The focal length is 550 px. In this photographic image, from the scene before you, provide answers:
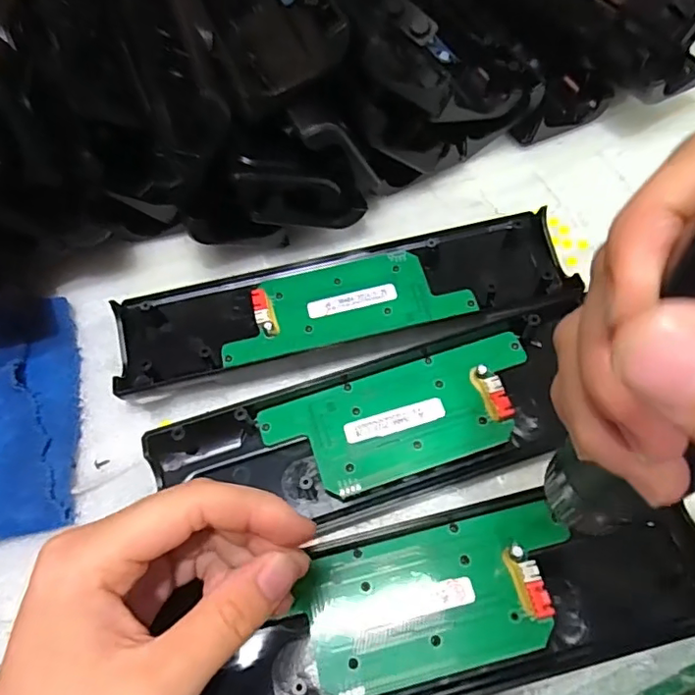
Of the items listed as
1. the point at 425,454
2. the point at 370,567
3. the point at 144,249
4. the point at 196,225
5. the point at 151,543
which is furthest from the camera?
the point at 144,249

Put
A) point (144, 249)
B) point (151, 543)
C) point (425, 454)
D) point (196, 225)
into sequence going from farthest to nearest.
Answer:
1. point (144, 249)
2. point (196, 225)
3. point (425, 454)
4. point (151, 543)

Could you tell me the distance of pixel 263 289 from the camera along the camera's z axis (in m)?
0.308

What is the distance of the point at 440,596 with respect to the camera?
230 mm

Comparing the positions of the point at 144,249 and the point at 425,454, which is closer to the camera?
the point at 425,454

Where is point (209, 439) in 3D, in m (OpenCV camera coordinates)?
(-0.068, 0.045, 0.275)

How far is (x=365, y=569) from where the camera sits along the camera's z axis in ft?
0.781

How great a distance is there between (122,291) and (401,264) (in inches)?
6.54

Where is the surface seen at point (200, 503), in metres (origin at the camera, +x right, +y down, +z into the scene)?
(-0.049, 0.052, 0.185)

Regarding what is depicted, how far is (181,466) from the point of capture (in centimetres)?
27.1

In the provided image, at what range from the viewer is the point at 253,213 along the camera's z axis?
299 millimetres

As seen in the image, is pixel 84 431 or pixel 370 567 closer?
pixel 370 567

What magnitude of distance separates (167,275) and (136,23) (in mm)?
163

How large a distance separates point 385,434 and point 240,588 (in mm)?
107

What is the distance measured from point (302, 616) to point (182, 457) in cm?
9.5

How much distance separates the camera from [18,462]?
27.8 centimetres

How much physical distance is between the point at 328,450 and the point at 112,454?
11.3 cm

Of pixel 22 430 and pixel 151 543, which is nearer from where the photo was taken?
pixel 151 543

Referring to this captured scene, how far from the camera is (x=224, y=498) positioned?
0.619ft

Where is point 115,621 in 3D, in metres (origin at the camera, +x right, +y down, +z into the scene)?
(-0.070, 0.083, 0.168)

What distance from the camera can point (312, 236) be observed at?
0.344 metres

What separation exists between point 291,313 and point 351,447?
0.083m

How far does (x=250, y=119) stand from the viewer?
0.274 metres
